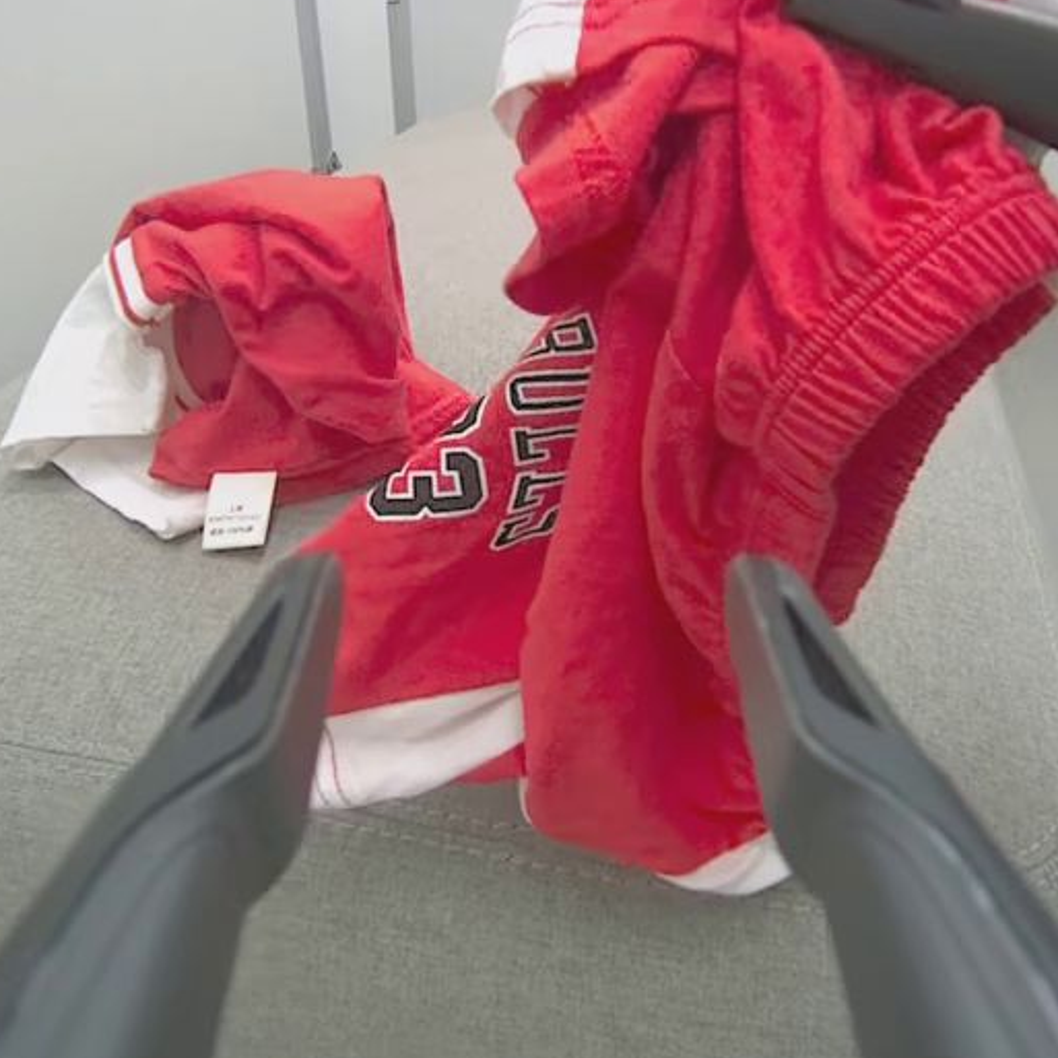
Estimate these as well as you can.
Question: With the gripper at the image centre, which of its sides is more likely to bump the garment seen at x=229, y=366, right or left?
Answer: left

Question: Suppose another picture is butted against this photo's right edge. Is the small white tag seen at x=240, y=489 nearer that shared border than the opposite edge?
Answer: no

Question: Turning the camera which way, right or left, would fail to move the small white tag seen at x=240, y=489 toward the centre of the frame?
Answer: right

